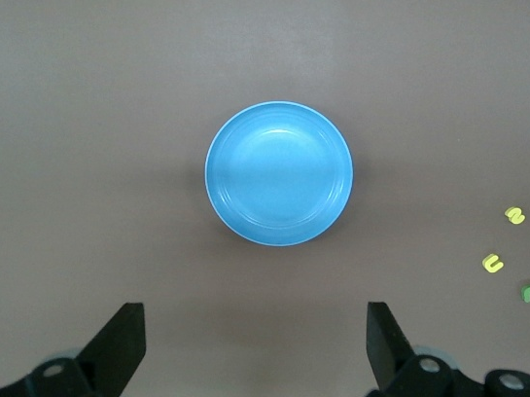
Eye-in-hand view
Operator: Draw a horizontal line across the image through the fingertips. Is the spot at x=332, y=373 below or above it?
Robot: below
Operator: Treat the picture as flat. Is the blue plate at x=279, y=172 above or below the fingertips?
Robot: above
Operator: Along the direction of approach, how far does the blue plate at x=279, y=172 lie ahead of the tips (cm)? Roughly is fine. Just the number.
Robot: 36
